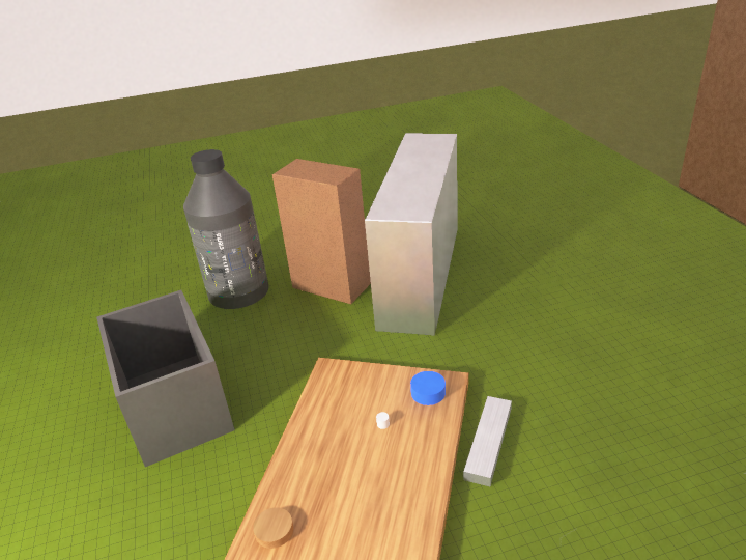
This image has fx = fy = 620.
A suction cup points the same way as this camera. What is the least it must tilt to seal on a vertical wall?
about 34 deg
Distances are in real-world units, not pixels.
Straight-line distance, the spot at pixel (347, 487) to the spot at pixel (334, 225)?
about 25.6 cm
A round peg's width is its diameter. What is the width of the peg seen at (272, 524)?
about 2.6 cm
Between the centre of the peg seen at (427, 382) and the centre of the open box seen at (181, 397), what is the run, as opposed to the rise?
about 22.1 cm
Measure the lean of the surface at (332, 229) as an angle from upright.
about 0 deg
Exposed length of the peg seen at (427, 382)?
about 1.1 cm
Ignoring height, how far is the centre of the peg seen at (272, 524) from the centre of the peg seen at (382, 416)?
about 11.8 cm
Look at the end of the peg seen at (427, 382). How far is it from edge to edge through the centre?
about 2.9 cm
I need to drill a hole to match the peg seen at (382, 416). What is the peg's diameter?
about 1.0 cm
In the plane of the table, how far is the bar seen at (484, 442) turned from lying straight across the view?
about 69 deg
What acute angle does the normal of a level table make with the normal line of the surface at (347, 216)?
about 90 deg
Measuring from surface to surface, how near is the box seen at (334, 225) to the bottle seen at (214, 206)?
about 2.7 cm
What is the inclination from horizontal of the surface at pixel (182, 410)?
about 90 deg
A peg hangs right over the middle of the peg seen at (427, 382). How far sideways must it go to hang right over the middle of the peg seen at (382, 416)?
about 5.0 cm
